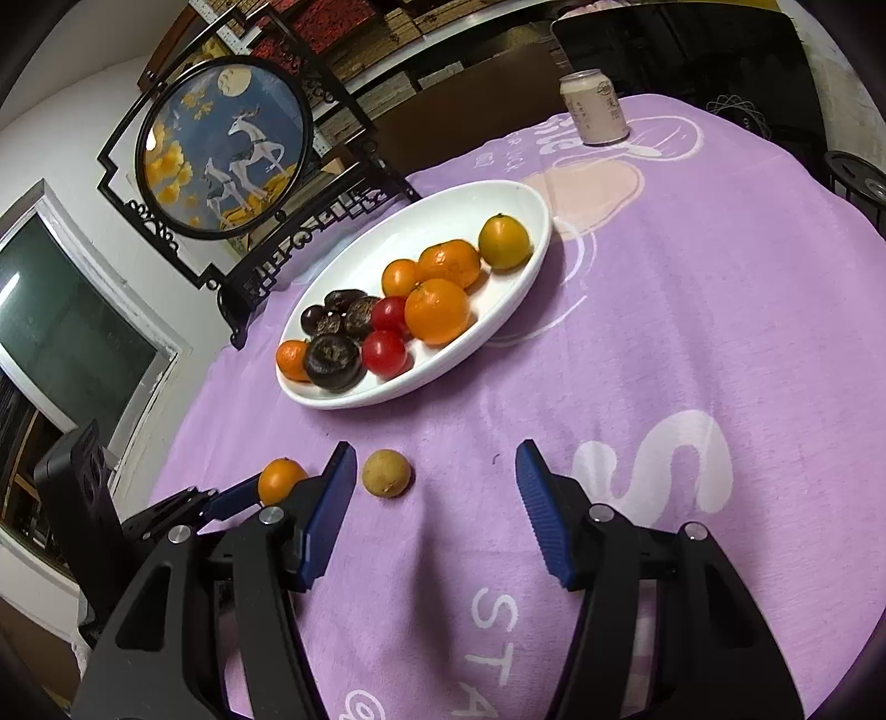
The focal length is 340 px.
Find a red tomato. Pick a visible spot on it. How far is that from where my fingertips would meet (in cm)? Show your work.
Where the fingertips would meet: at (441, 455), depth ≈ 12.9 cm
Red tomato: at (382, 351), depth ≈ 20.8 cm
Ahead = object depth - fingertip depth = 20.8 - 12.9 = 7.9 cm
Right of the fingertips ≈ -3.5 cm
Down from the fingertips ≈ -4.3 cm
Total distance = √(ahead² + right² + down²) = √(7.9² + (-3.5)² + (-4.3)²) = 9.7 cm
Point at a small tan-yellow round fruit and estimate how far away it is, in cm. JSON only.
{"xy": [386, 471], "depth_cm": 16.5}
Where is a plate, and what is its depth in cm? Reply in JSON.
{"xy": [453, 213], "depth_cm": 32.1}
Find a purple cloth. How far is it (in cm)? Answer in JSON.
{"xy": [690, 356], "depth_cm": 12.6}
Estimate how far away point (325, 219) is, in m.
0.501
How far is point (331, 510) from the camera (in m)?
0.091
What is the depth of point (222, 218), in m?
0.434
